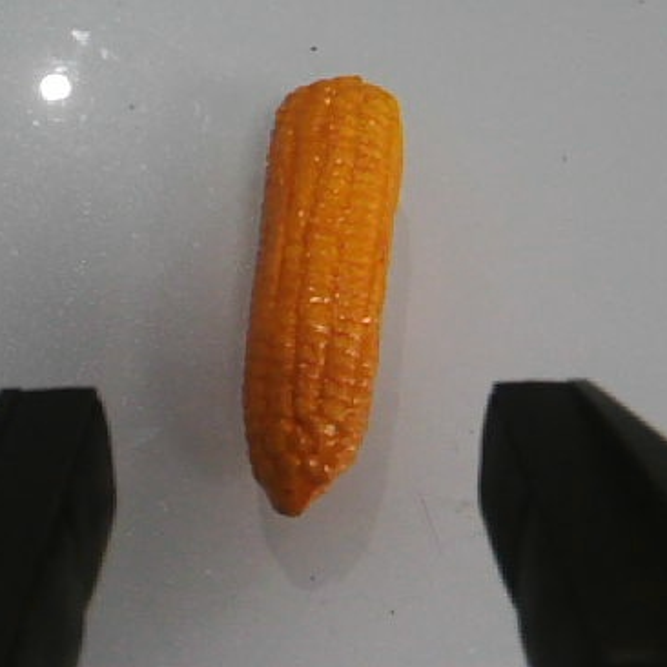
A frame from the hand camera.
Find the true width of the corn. Roughly 4 centimeters.
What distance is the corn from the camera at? 27 centimeters from the camera.
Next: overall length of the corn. It's about 13 centimeters long.
